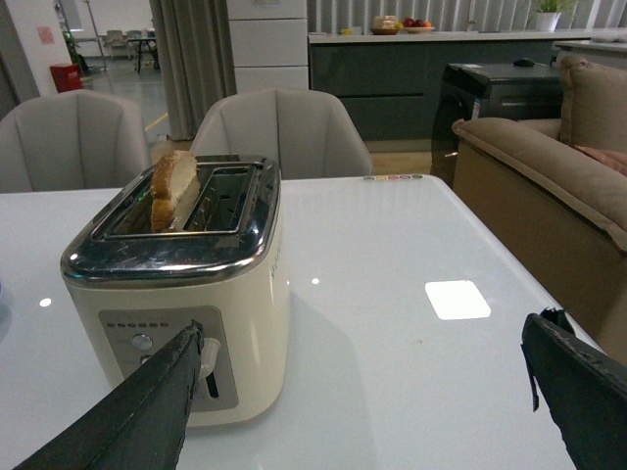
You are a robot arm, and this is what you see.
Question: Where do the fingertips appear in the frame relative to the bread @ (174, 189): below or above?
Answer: below

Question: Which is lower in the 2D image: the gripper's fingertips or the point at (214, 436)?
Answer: the point at (214, 436)

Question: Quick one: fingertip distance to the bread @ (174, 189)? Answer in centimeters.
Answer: 27.1 cm

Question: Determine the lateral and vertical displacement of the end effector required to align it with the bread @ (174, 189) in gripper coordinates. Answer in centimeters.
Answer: left by 12.8 cm and down by 5.9 cm

